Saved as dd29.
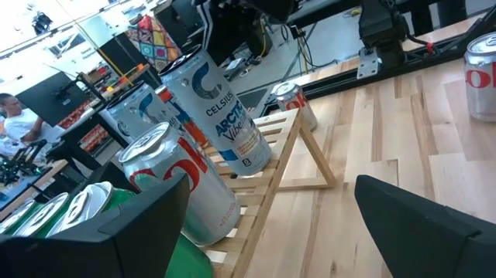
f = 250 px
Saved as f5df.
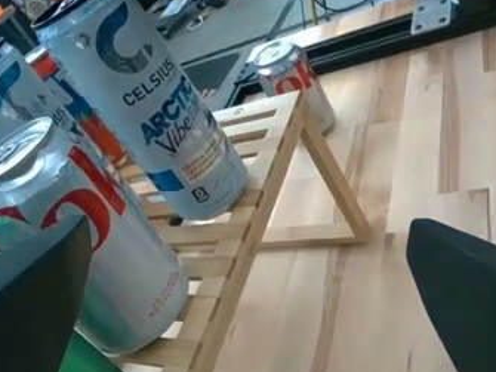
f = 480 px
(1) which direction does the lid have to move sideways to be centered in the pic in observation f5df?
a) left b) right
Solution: b
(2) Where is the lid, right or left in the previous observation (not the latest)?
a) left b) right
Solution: a
